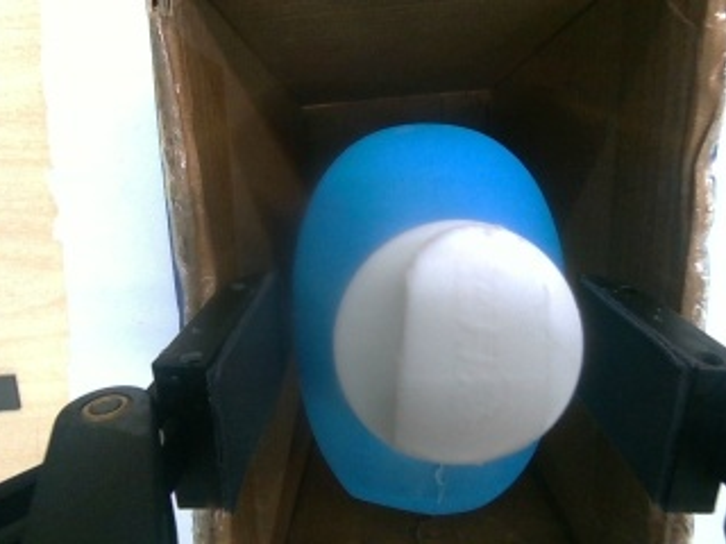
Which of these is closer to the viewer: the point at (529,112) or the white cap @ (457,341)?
the white cap @ (457,341)
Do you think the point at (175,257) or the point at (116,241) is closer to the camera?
the point at (175,257)
